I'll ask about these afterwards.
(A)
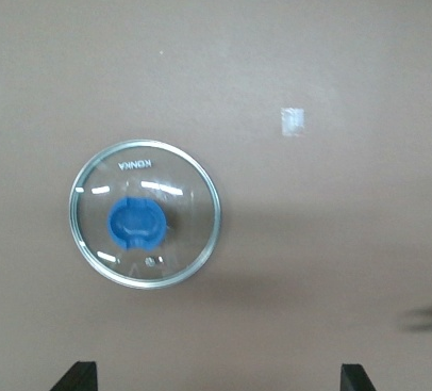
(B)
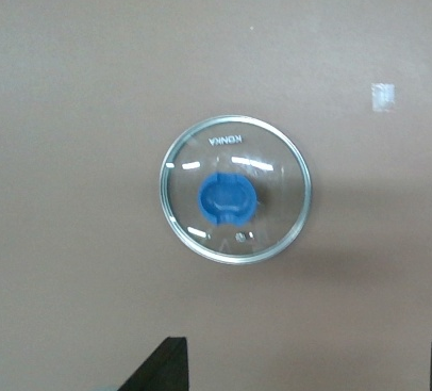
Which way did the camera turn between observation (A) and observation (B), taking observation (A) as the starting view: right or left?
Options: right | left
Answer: left
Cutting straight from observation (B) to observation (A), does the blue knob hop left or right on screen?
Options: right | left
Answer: left
